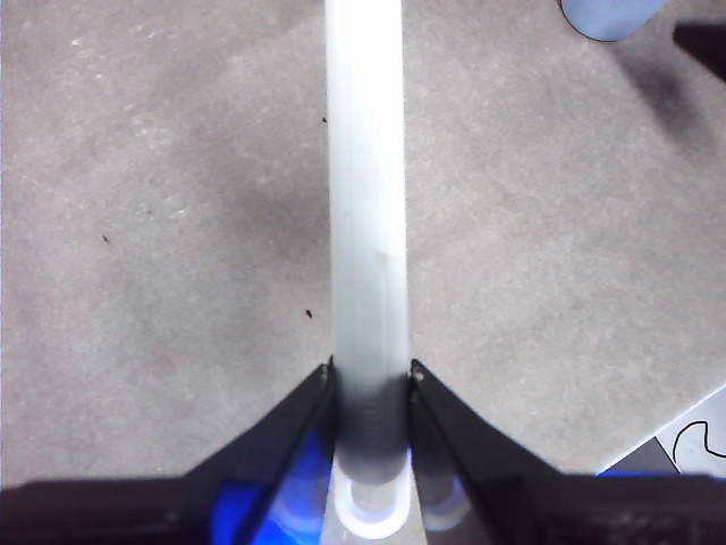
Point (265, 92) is 0 mm above the table.
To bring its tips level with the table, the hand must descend 154 mm.
